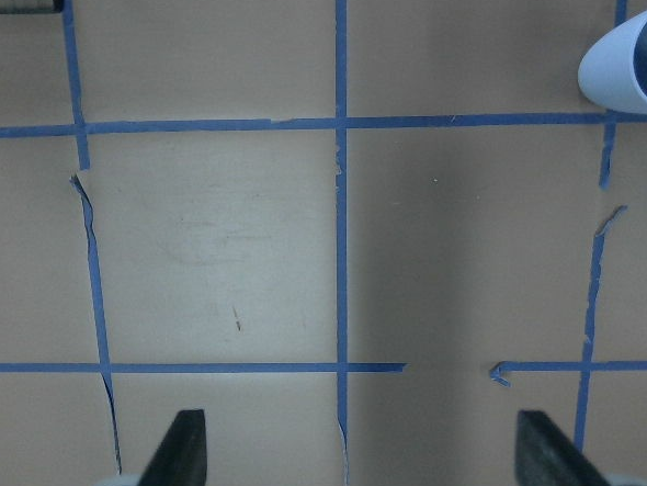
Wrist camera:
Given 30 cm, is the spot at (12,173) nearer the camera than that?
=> no
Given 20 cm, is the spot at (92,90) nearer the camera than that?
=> no
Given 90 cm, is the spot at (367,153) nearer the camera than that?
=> yes
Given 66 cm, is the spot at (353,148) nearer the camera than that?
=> yes
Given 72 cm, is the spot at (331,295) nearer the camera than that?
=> yes
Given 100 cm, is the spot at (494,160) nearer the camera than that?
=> yes
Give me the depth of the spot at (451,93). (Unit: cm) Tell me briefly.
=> The depth is 45.5 cm.
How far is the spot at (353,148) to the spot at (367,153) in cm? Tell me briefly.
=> approx 1.4 cm
